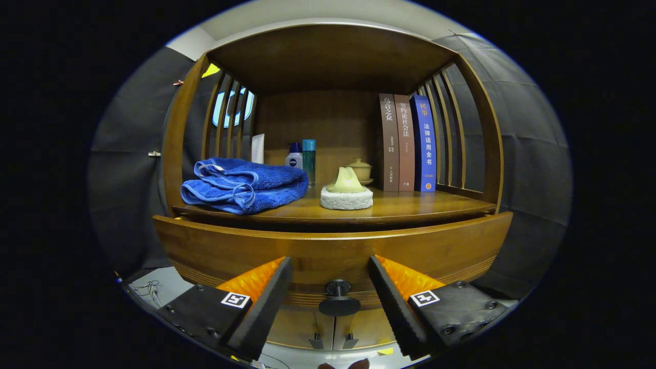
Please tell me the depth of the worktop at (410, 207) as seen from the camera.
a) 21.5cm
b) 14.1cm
a) 21.5cm
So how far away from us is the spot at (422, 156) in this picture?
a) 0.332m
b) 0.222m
a) 0.332m
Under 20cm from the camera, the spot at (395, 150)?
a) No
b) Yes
a) No
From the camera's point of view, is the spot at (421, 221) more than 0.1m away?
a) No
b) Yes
b) Yes
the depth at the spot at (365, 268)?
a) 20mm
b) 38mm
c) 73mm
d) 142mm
d) 142mm
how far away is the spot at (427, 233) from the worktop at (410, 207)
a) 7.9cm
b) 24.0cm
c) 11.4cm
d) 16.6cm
a) 7.9cm
